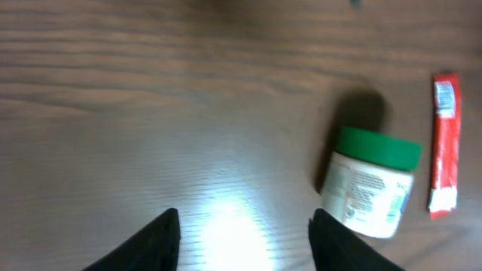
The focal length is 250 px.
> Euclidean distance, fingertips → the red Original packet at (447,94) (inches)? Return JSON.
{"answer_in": 10.8}
